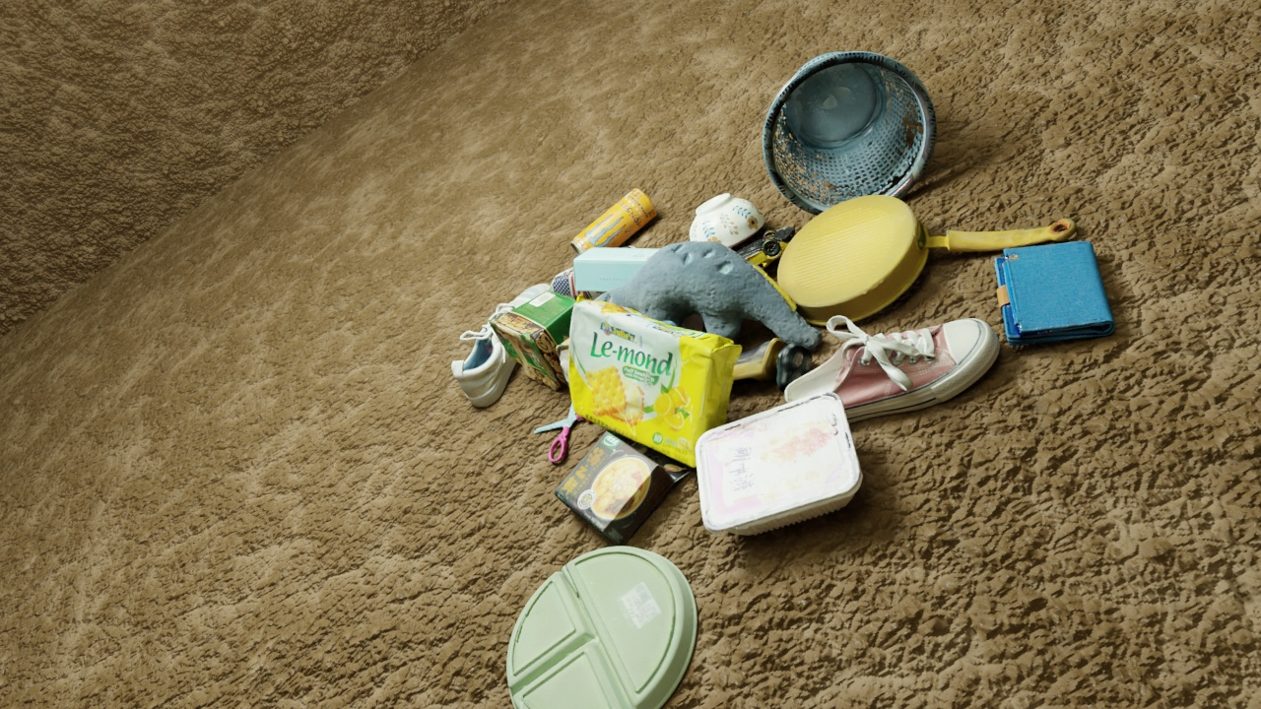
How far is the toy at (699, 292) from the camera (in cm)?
119.9
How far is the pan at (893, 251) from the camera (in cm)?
112.8
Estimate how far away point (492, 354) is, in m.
1.374
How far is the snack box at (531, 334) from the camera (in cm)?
132.9
